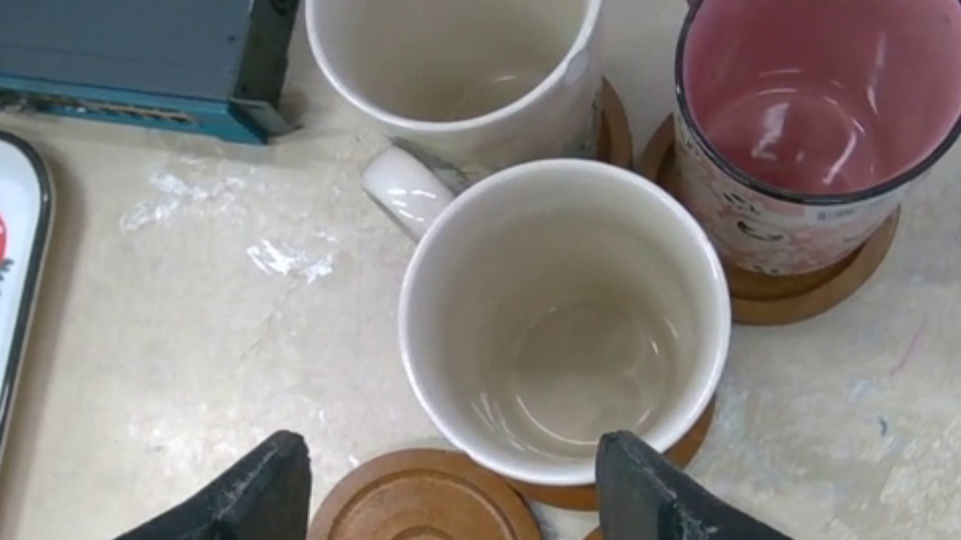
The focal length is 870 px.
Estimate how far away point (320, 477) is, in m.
0.40
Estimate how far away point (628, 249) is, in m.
0.29
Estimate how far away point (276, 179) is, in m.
0.43
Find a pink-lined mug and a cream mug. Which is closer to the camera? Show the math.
Pink-lined mug: pixel (830, 53), depth: about 32.1 cm
Cream mug: pixel (566, 321), depth: about 37.8 cm
Comparison: 32.1 < 37.8
Closer to the camera: pink-lined mug
